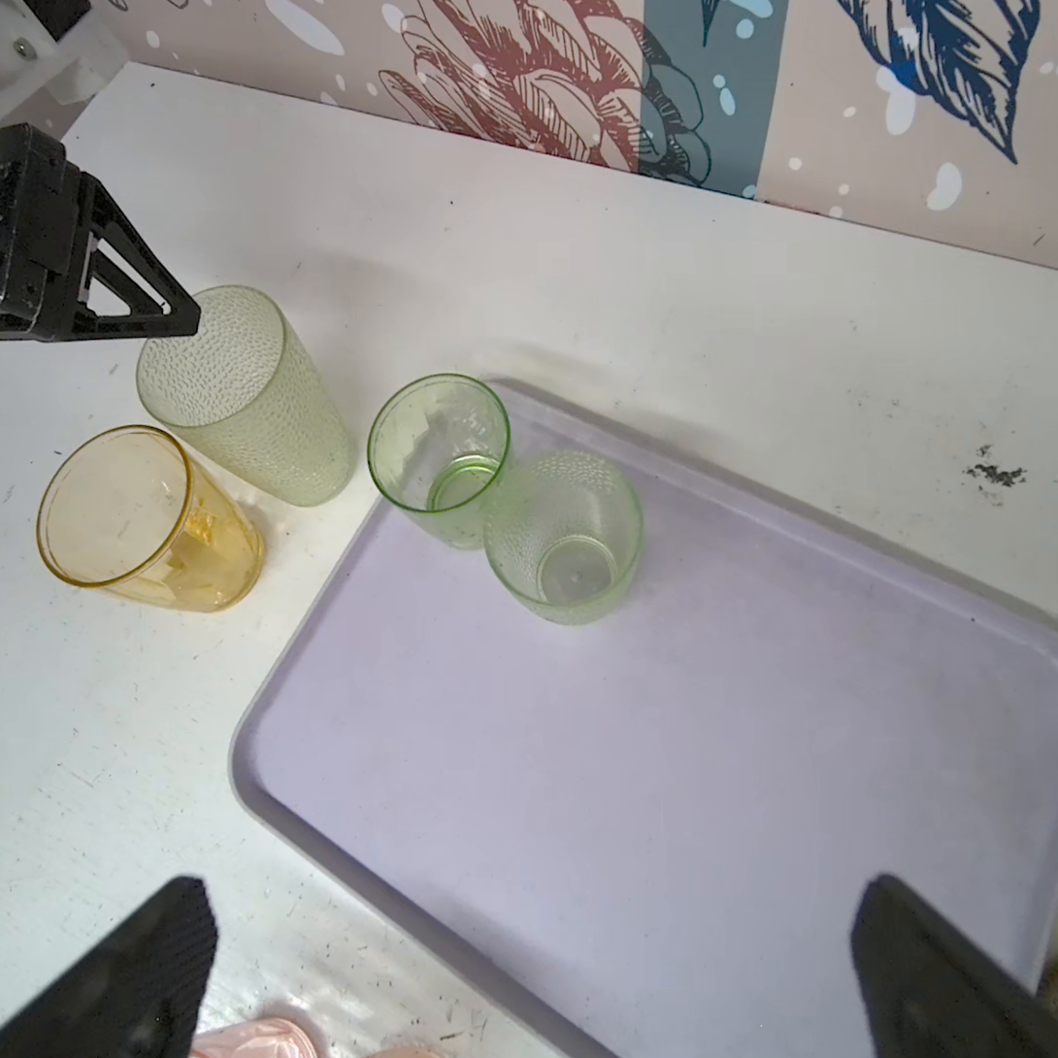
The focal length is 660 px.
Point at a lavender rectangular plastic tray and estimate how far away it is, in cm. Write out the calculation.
Position in the image: (624, 805)
Opposite edges: (531, 1026), (837, 525)
Size in the image = √((837 − 531)² + (1026 − 525)²) = 587 px
Actual size ≈ 27.7 cm
Distance = focal length × actual size / size in the image = 660 × 27.7 / 587 = 31.1 cm
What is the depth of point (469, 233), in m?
0.475
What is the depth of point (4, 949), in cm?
35.2
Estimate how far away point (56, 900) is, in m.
0.357
